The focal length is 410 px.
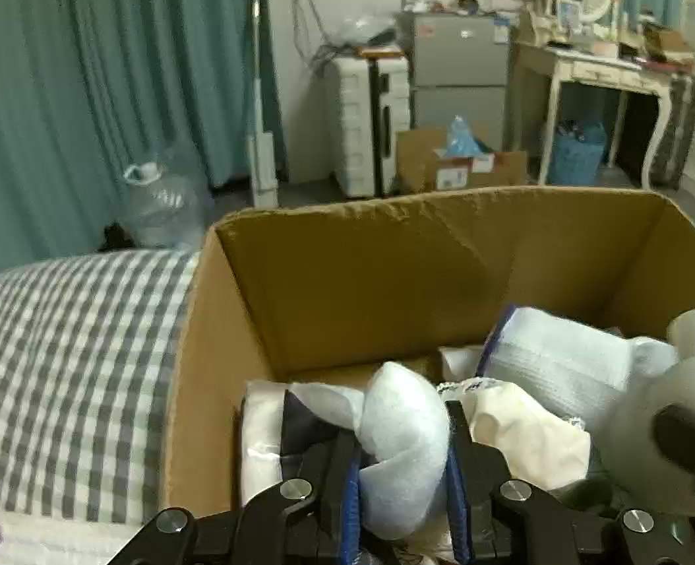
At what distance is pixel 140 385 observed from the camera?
21.7 centimetres

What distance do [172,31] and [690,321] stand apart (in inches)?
81.44

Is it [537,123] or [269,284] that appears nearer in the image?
[269,284]

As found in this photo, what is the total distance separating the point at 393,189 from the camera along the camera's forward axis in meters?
1.648

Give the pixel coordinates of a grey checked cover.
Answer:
(41,362)

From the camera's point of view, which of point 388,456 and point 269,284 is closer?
point 388,456

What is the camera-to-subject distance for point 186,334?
4.34 inches

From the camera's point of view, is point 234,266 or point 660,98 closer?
point 234,266

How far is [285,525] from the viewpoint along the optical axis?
0.226ft

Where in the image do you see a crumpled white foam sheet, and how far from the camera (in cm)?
[400, 448], 8.9 cm

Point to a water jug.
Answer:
[161,196]

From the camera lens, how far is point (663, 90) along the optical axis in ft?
4.491

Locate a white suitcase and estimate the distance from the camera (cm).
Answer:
(368,125), 147.0 cm

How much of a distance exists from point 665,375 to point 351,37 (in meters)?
1.592

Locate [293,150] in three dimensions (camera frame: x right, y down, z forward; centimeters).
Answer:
(-27.2, -64.4, 191.3)

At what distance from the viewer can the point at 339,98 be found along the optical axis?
140.3cm

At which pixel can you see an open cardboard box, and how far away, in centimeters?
[352, 269], 17.1 centimeters

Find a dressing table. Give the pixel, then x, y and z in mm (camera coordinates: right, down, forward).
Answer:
[602, 71], at (1064, -953, 1346)

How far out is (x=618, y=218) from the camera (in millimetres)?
165

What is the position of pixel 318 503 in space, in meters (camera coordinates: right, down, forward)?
(-0.007, 0.046, 0.077)

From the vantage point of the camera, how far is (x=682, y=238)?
14.9 cm

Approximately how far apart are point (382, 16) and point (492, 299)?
1736 millimetres

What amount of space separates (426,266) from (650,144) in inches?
86.67
